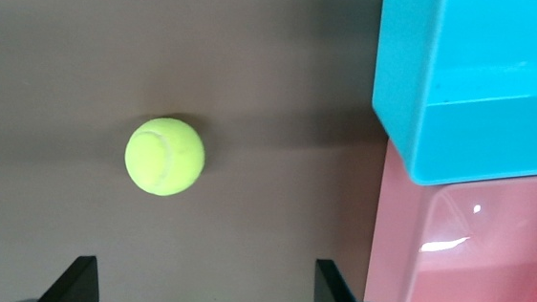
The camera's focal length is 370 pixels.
tool tip to the blue bin at (451, 45) along axis	18 centimeters
tool tip to the pink bin at (460, 265) along axis	28 centimeters
tool tip to the ball at (165, 156) along axis	14 centimeters
offset from gripper axis to the ball at (165, 156)	4 centimeters left; 2 centimeters up
the blue bin at (451, 45) horizontal offset from tool tip	21 centimeters right
lateral gap from the fingertips to the pink bin at (460, 265)	30 centimeters right
Vertical end effector aim correction toward the blue bin at (451, 45) (wrist cam)	Up
